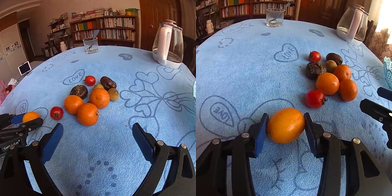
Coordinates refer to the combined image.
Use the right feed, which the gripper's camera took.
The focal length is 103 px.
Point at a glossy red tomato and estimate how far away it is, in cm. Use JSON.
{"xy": [315, 99], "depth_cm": 13.7}
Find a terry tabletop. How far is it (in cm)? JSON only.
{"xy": [247, 72], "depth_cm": 18.0}
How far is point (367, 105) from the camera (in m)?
0.10
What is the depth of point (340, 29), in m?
0.38
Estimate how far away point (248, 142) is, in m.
0.07
